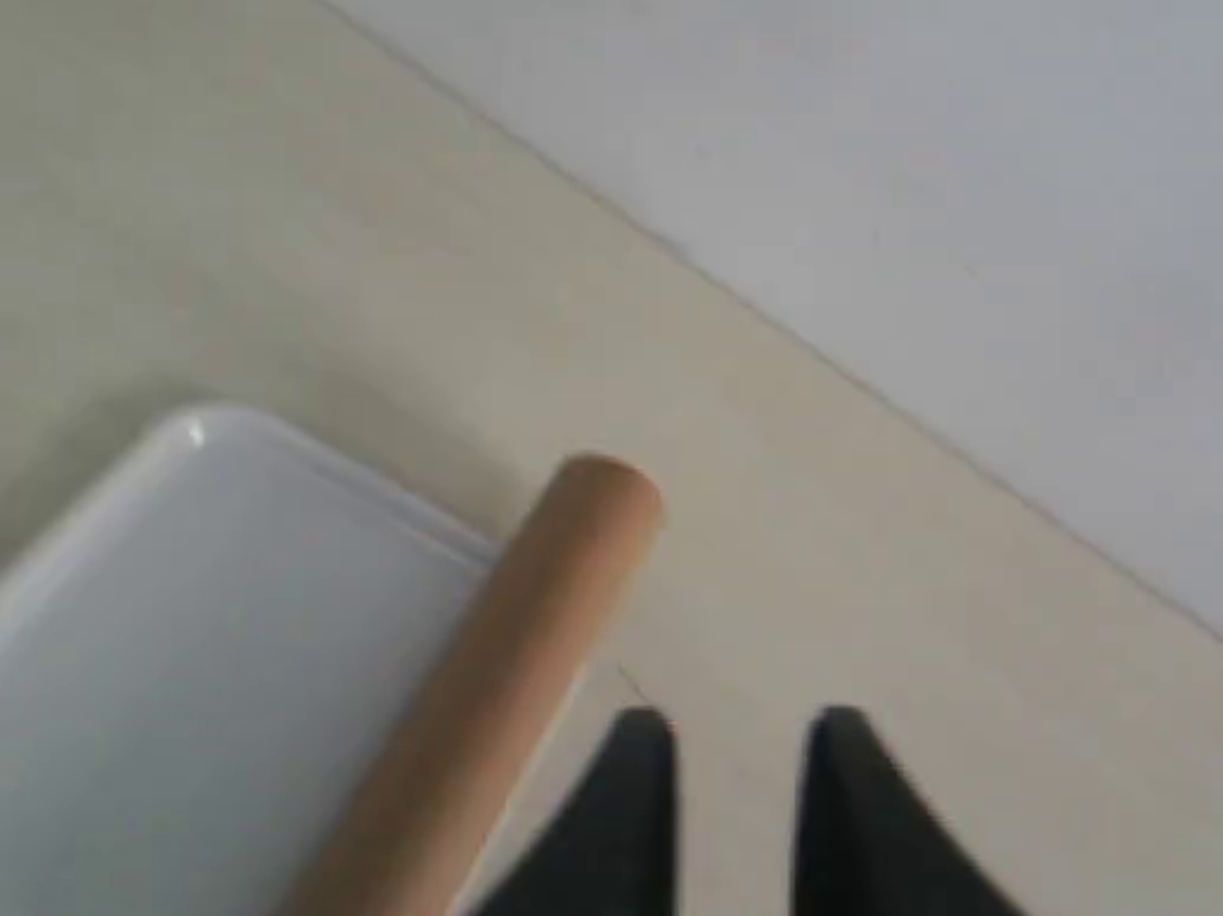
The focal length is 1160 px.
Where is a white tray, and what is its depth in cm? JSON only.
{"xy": [223, 630], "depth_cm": 44.2}
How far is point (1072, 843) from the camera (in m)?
0.559
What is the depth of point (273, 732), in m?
0.430
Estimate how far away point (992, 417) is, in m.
0.627
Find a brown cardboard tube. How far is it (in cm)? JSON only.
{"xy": [365, 910], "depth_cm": 36.9}
